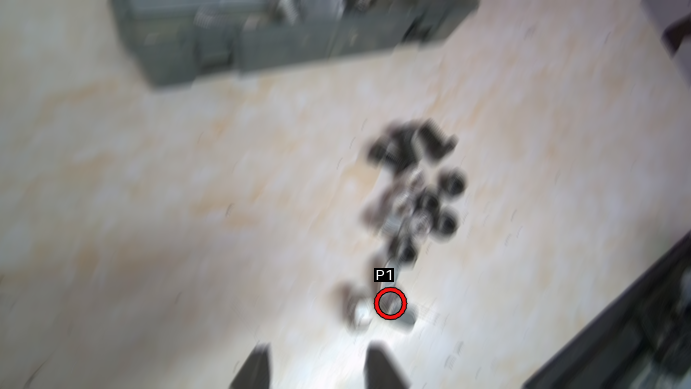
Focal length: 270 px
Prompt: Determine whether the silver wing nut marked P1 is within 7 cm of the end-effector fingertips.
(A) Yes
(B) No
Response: B

